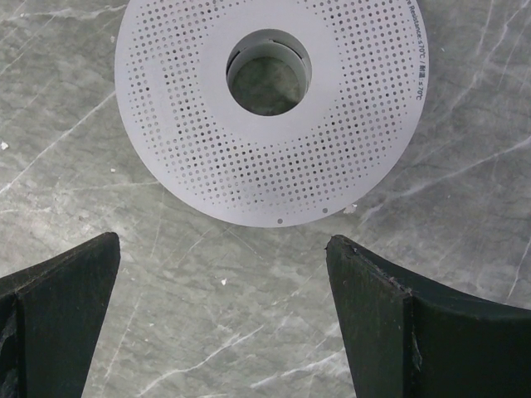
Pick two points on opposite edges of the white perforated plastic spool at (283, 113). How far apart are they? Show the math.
Real size ≈ 19.2 cm
Endpoints: (121, 113), (421, 113)
Size in pixels = 421 - 121 = 300 px
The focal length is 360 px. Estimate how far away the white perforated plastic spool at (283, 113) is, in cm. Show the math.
Distance = focal length · real size / size in pixels = 360 · 19.2 / 300 = 23.0 cm
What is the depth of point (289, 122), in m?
0.23
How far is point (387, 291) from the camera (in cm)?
8.7
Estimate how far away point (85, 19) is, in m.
0.30
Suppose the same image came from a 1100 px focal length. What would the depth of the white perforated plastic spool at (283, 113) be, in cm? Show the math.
Distance = focal length · real size / size in pixels = 1100 · 19.2 / 300 = 70.4 cm
